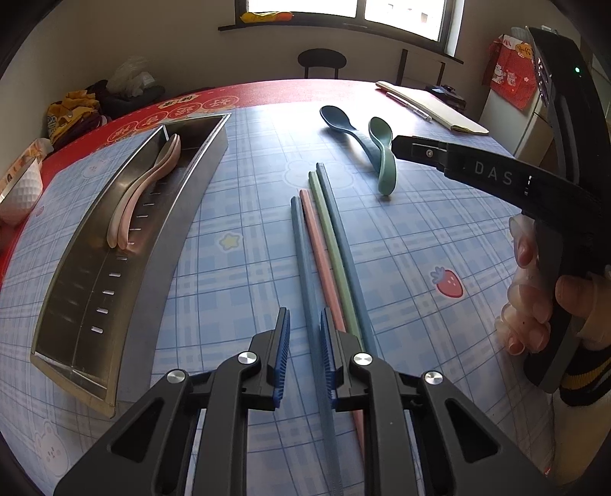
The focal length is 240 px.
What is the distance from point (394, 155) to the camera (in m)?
0.156

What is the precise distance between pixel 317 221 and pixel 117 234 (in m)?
0.169

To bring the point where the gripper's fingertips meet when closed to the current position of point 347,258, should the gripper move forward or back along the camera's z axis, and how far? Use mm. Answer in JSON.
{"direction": "forward", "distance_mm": 27}

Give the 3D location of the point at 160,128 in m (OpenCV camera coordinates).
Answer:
(-0.171, -0.150, 0.214)

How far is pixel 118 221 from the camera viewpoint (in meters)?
0.152

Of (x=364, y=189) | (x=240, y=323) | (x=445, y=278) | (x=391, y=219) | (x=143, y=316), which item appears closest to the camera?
(x=143, y=316)

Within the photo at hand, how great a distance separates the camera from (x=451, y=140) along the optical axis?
1.017 ft

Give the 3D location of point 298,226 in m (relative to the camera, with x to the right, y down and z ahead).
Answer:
(-0.004, -0.020, 0.174)

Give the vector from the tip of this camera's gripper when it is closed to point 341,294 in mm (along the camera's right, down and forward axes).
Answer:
(23, -10, 11)

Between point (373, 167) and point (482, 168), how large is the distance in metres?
0.157

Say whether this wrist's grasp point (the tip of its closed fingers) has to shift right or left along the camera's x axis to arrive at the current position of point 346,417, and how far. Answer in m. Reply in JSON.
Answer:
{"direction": "right", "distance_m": 0.023}

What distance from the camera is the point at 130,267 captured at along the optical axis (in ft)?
0.489

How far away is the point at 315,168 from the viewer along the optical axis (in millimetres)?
223

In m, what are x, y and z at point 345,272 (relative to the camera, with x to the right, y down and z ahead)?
(0.027, 0.012, 0.152)

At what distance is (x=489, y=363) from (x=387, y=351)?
0.085 m

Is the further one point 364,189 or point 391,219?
point 364,189

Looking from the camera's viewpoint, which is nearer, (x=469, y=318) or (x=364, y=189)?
(x=469, y=318)

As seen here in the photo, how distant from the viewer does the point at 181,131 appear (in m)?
0.228

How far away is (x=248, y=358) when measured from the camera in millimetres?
76

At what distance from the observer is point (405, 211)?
0.193 meters

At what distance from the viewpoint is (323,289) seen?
14.6 cm

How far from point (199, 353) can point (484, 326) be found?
194 mm

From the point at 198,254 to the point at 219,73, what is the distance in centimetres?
121.4

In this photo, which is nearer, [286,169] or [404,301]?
[404,301]

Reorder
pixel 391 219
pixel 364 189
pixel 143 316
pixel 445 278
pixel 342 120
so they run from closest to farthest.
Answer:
pixel 143 316
pixel 445 278
pixel 391 219
pixel 364 189
pixel 342 120

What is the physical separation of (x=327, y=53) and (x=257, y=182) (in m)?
1.152

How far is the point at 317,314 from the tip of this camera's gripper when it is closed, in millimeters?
10
